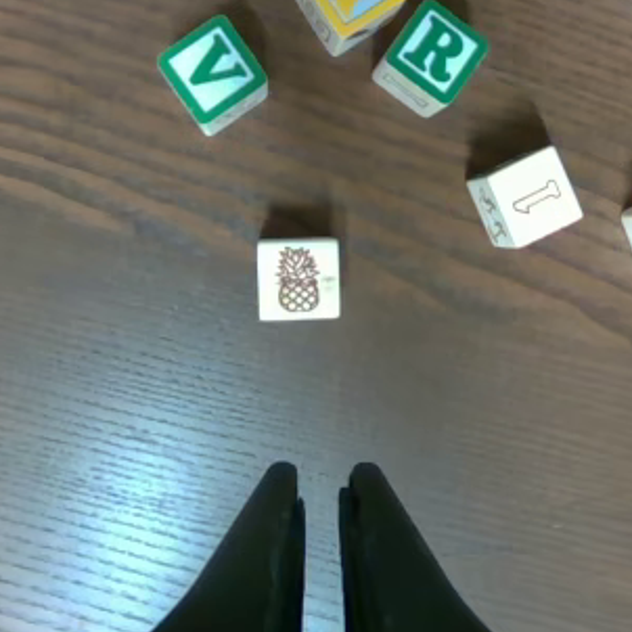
Can I get the width of the plain cube @ [524, 195], in cm? Tell me briefly. Close to 3.4 centimeters.
